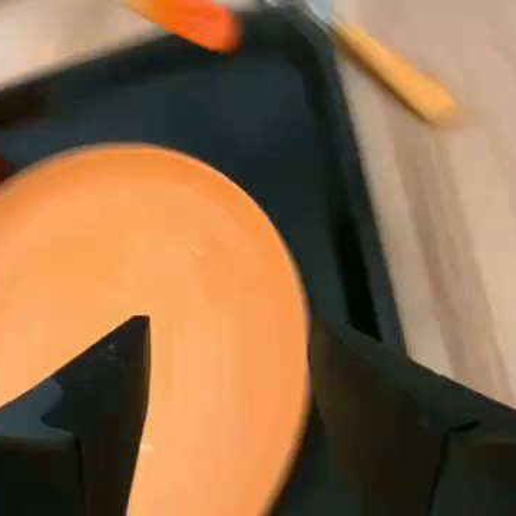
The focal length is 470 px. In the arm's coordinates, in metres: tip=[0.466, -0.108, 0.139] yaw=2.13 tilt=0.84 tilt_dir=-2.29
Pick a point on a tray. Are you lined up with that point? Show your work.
Tray: pixel (242, 108)
Spot straight below the gripper: (291, 409)
Gap right in the image ~ -0.017 m
Gap up in the image ~ 0.197 m
Image right, in the arm's axes = (cos(yaw), sin(yaw)) = (cos(2.13), sin(2.13)) = (-0.531, 0.848)
Image up, in the arm's axes = (-sin(yaw), cos(yaw)) = (-0.848, -0.531)
Move = gap right * image right + gap up * image up = -0.017 * (-0.531, 0.848) + 0.197 * (-0.848, -0.531) = (-0.158, -0.119) m
Target = tip + move = (0.466, -0.108) + (-0.158, -0.119) = (0.308, -0.227) m
Length of the move = sqrt((-0.158)**2 + (-0.119)**2) = 0.198 m
Lined up (within 0.02 m)? 0.198 >= 0.02, so no
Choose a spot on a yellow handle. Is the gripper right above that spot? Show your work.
Yellow handle: pixel (419, 91)
Spot straight below the gripper: (291, 409)
Gap right in the image ~ 0.087 m
Gap up in the image ~ 0.175 m
Image right, in the arm's axes = (cos(yaw), sin(yaw)) = (cos(2.13), sin(2.13)) = (-0.531, 0.848)
Image up, in the arm's axes = (-sin(yaw), cos(yaw)) = (-0.848, -0.531)
Move = gap right * image right + gap up * image up = 0.087 * (-0.531, 0.848) + 0.175 * (-0.848, -0.531) = (-0.195, -0.019) m
Target = tip + move = (0.466, -0.108) + (-0.195, -0.019) = (0.271, -0.127) m
Length of the move = sqrt((-0.195)**2 + (-0.019)**2) = 0.196 m
Lined up (within 0.02 m)? 0.196 >= 0.02, so no
